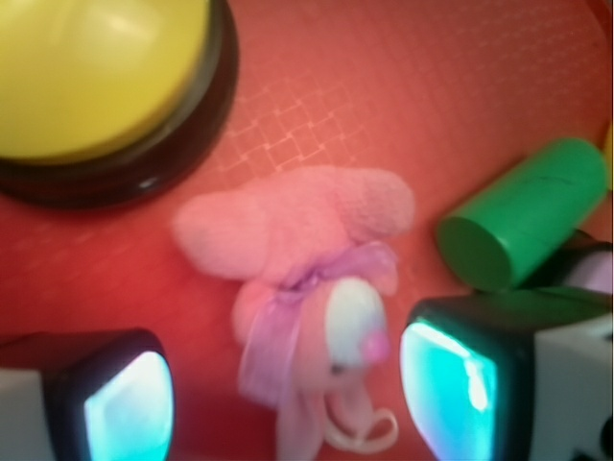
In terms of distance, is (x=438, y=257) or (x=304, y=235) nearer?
(x=304, y=235)

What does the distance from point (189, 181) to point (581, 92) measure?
19.0 centimetres

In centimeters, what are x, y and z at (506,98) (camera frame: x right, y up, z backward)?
(9.0, 5.7, -12.5)

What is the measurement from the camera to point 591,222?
0.451 feet

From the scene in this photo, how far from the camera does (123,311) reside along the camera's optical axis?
0.299 feet

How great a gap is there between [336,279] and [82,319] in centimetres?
7.4

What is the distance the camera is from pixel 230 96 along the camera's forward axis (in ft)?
0.31

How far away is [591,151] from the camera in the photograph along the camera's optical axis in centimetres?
9.9

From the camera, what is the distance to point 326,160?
10.4 centimetres

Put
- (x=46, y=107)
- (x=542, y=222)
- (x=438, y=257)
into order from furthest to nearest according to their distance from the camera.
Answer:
(x=438, y=257)
(x=542, y=222)
(x=46, y=107)

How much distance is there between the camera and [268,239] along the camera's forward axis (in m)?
0.07

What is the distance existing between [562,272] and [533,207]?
24 mm

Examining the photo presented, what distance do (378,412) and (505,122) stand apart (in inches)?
4.84

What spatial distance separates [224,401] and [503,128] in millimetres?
146

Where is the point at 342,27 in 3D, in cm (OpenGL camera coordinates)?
(1.8, 7.3, -10.7)

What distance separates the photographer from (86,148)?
64mm

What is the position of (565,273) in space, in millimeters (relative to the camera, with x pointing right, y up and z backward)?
(88, -12, -94)

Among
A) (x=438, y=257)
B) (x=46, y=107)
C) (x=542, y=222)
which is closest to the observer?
(x=46, y=107)

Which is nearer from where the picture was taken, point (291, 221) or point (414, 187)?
point (291, 221)

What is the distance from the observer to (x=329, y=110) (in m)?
0.10

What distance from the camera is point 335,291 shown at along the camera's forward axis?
74mm

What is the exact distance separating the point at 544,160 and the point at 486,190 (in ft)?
0.08

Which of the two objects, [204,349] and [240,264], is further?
[204,349]
